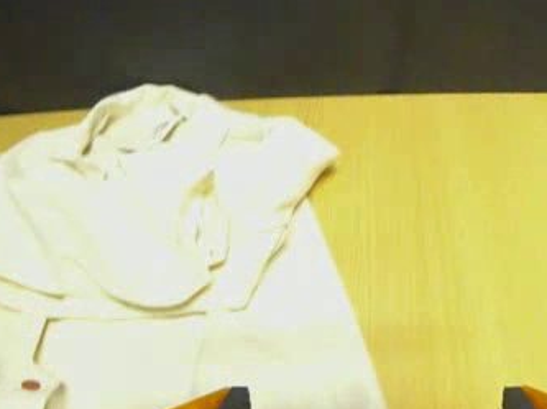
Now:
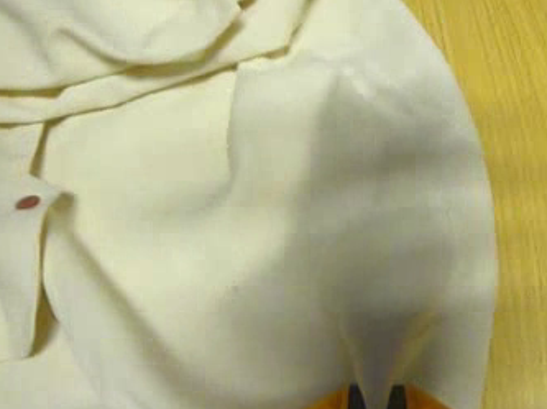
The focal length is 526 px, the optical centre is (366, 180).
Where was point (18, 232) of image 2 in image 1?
[22, 403]
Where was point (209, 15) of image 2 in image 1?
[187, 272]
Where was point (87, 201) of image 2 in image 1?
[76, 391]
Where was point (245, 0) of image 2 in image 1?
[216, 264]
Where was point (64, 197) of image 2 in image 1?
[60, 387]
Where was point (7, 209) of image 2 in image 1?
[14, 385]
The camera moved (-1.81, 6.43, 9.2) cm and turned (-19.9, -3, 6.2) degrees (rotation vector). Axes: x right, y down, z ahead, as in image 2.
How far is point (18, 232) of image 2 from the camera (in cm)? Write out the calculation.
Match in image 1: (22, 403)
Lens distortion: too large to triangulate
Estimated depth ≈ 22.9 cm
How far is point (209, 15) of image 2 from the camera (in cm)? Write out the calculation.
Match in image 1: (187, 272)
Lens distortion: too large to triangulate
Estimated depth ≈ 27.8 cm
